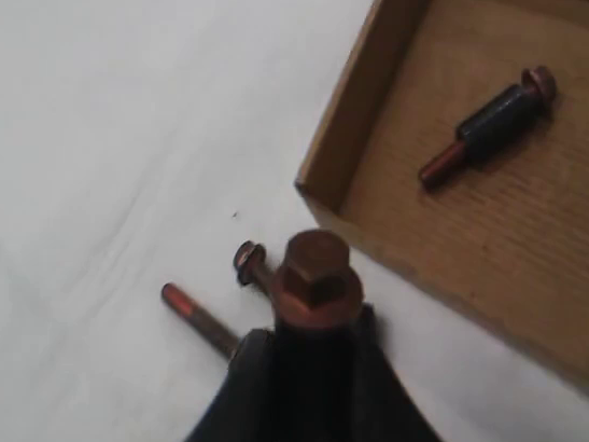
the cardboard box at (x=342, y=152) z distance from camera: 262 millimeters
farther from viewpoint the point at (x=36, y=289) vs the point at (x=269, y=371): The point at (x=36, y=289)
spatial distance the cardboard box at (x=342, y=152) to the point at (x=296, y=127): 44 millimeters
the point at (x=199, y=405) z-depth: 267 millimeters
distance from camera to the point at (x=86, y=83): 375 millimeters
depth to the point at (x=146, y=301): 301 millimeters
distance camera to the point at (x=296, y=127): 295 millimeters
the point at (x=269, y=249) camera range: 281 millimeters
